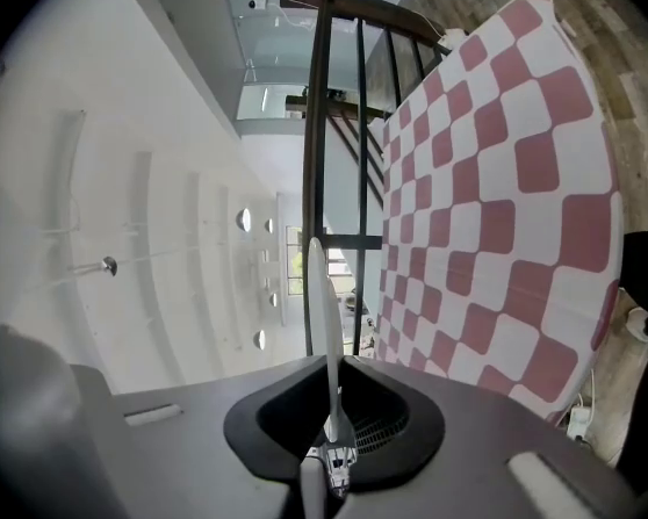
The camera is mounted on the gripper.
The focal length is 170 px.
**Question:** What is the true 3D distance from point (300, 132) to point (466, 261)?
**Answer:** 3.51 m

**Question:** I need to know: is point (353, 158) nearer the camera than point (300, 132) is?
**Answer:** Yes

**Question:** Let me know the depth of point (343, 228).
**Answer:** 2.12 m

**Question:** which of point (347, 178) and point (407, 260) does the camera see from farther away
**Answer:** Point (347, 178)

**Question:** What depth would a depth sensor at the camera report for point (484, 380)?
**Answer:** 0.19 m

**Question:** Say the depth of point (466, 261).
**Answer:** 0.26 m

